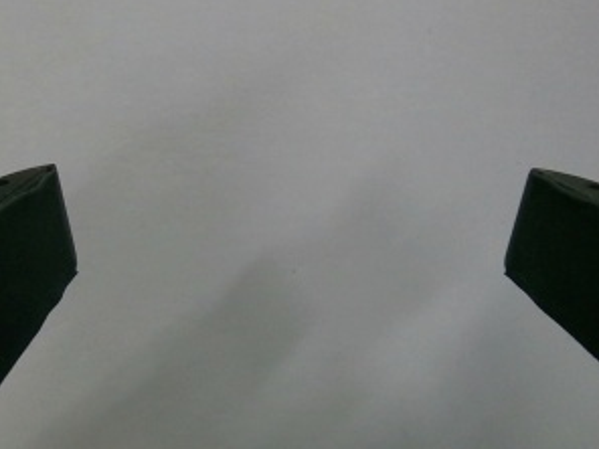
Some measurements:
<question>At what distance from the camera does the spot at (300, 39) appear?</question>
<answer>18.8 cm</answer>
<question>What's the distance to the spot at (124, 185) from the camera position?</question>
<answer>15.9 cm</answer>
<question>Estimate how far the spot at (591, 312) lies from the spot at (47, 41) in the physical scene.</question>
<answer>21.1 cm</answer>
